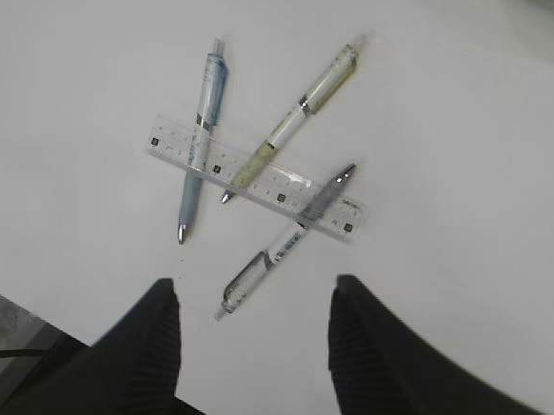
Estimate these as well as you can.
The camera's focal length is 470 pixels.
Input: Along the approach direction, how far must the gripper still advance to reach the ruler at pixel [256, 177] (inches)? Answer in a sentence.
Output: Projected onto the approach axis, the distance from the fingertips to the ruler at pixel [256, 177] comes to 8.1 in.
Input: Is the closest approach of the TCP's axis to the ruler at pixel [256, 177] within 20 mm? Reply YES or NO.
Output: NO.
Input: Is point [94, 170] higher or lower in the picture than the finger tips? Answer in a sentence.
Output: In the picture, point [94, 170] appears higher than the finger tips.
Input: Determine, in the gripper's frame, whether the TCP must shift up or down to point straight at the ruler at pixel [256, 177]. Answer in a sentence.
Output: For pointing at the ruler at pixel [256, 177], the required vertical shift in the gripper's frame is down.
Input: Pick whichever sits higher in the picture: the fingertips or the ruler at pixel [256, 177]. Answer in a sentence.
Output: In the picture, the ruler at pixel [256, 177] appears higher than the fingertips.
